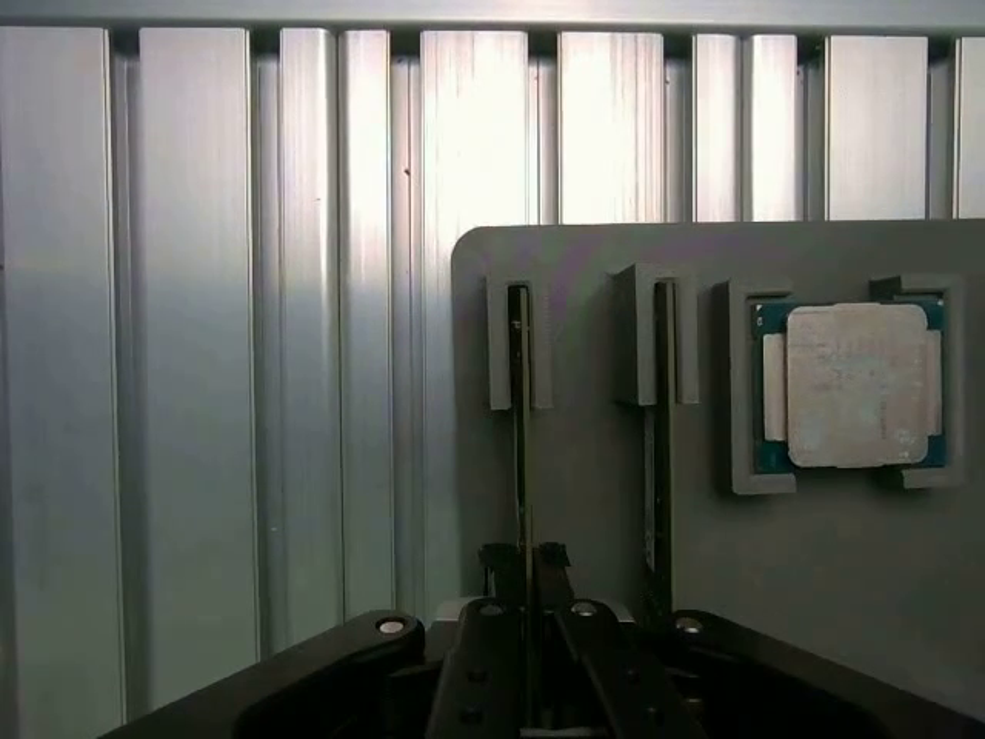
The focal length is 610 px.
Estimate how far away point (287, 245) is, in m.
0.17
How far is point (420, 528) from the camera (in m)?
0.17
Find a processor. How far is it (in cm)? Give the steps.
Position in the image: (858, 385)
Edges: (755, 387), (941, 382)
Size in the image = sqrt((941 - 755)**2 + (387 - 382)**2) = 186 px
Real size ~ 5.0 cm
Depth = focal length * real size / size in the image = 610 * 5.0 / 186 = 16.4 cm
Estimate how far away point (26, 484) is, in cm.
17.0
